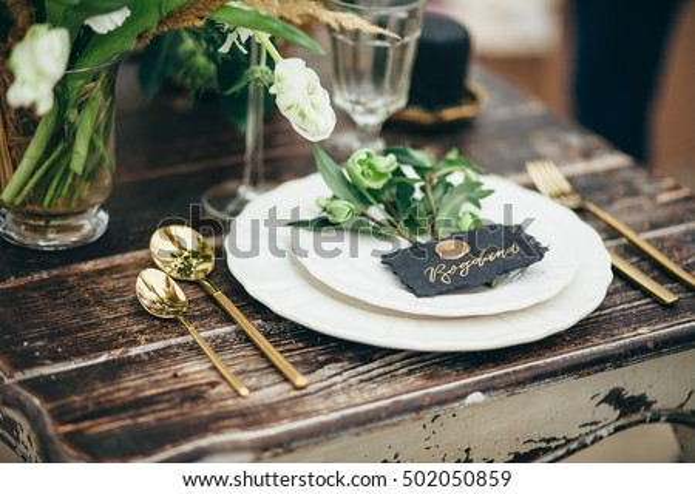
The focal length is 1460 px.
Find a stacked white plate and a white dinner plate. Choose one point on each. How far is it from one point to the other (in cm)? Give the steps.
Stacked white plate: at (383, 304), depth ≈ 99.1 cm
White dinner plate: at (389, 326), depth ≈ 99.8 cm
Gap across the image ≈ 1.6 cm
Depth gap = 99.8 - 99.1 = 0.7 cm
Total distance = √(gap across the image² + depth gap²) = √(1.6² + 0.7²) = 1.7 cm
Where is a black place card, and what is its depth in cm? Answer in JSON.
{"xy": [464, 260], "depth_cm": 104.1}
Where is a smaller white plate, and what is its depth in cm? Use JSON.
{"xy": [389, 294], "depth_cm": 100.5}
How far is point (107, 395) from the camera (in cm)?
95.9
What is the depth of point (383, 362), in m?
1.001
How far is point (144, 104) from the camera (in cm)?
138.3
